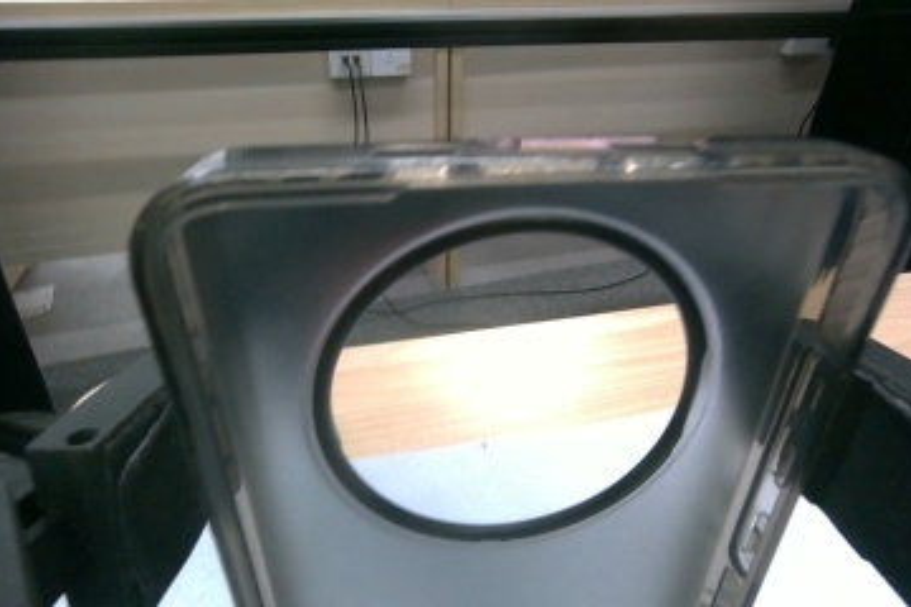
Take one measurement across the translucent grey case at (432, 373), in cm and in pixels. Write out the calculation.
Real size ≈ 7.6 cm
Opposite edges: (168, 373), (846, 373)
Apparent size = 846 - 168 = 678 px
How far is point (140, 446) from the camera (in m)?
0.064
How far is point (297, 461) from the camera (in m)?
0.063
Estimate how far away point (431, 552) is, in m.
0.074
